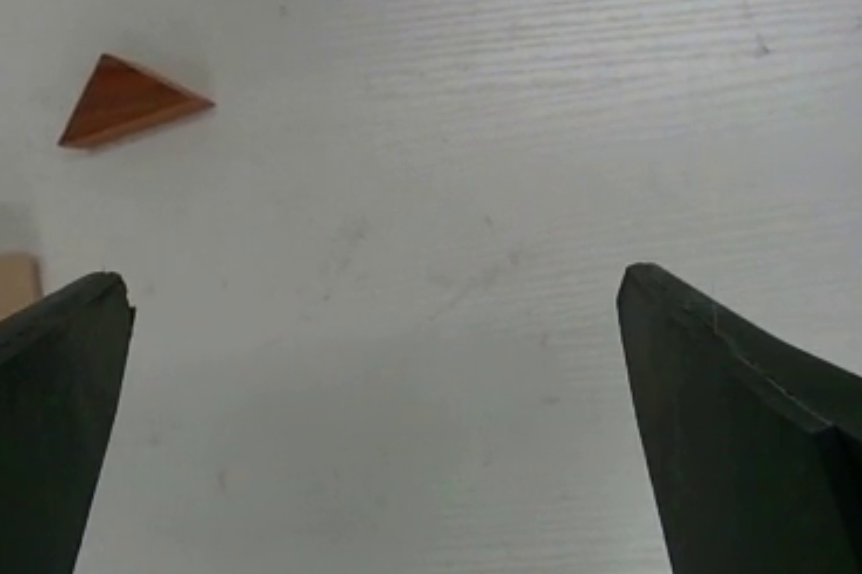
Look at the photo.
[request] Does the end effector need a leftward or rightward shift to align with the reddish-brown triangle? Answer in JSON.
[reply] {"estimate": "left"}
[request] If I'm looking through this camera, how far away is the reddish-brown triangle? (Unit: m) Answer in JSON.
[reply] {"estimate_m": 0.362}
